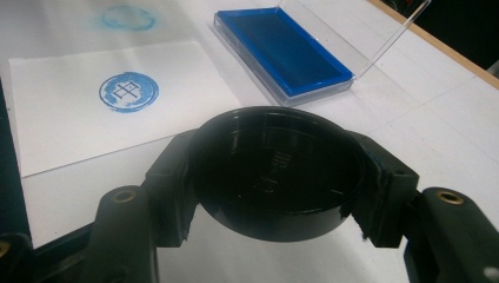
Operator: How far from the camera would you say the stamp at pixel (x=128, y=91) is? Answer in a sentence.
Robot: I'd estimate 19.6 cm.
Operator: How far from the camera would you say the small white paper sheet is? Answer in a sentence.
Robot: I'd estimate 18.5 cm.
Operator: How wide do my fingers need to spread to hold the stamp at pixel (x=128, y=91)? Answer in a sentence.
Robot: That'd be about 4.2 cm.
